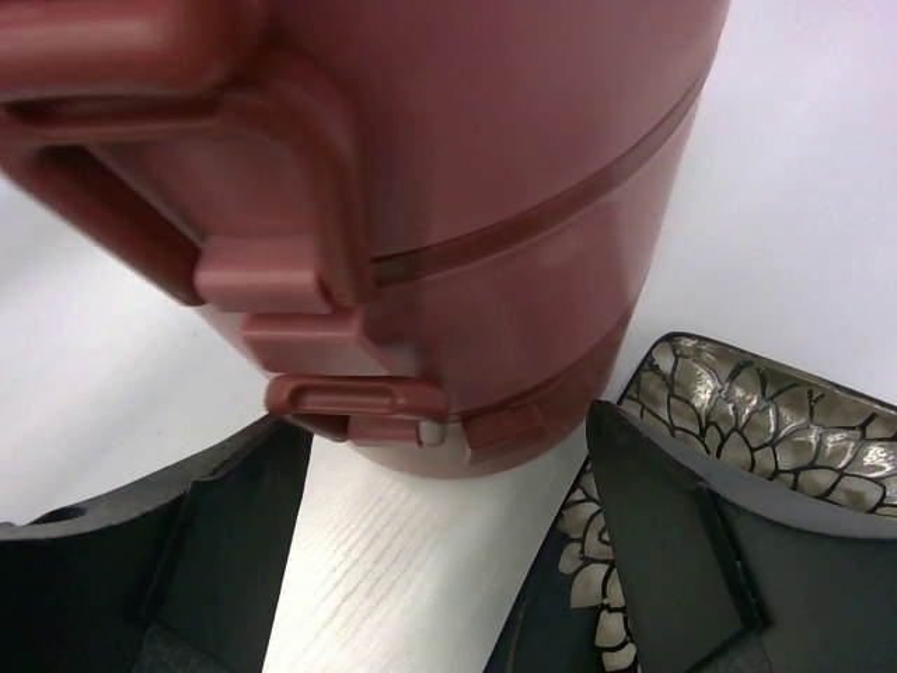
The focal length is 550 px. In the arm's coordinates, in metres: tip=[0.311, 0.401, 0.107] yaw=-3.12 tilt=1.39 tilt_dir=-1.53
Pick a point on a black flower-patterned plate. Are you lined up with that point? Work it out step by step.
Black flower-patterned plate: pixel (810, 435)
Where the gripper would land if it went straight down: (482, 497)
Gap right in the picture ≈ 0.126 m
Gap up in the picture ≈ 0.012 m
Picture right, in the arm's axes = (cos(yaw), sin(yaw)) = (cos(-3.12), sin(-3.12)) = (-1.000, -0.022)
Picture up, in the arm's axes = (-sin(yaw), cos(yaw)) = (0.022, -1.000)
Move = gap right · picture right + gap up · picture up = 0.126 · (-1.000, -0.022) + 0.012 · (0.022, -1.000) = (-0.126, -0.015) m
Goal = tip + move = (0.311, 0.401) + (-0.126, -0.015) = (0.185, 0.386) m
Length of the move = √((-0.126)² + (-0.015)²) = 0.127 m
Lined up (within 0.02 m)? 0.127 ≥ 0.02, so no
